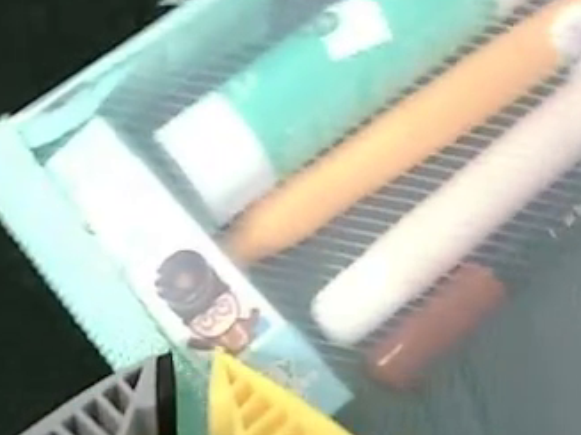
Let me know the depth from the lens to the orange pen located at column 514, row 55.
Around 15.2 cm
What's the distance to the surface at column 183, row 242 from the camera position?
Around 13.5 cm
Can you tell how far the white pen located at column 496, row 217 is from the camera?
Around 14.8 cm
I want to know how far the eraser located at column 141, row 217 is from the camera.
Around 13.4 cm
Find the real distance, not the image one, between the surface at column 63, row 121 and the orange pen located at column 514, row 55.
Around 8.1 cm
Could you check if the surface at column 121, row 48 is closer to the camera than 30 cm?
Yes
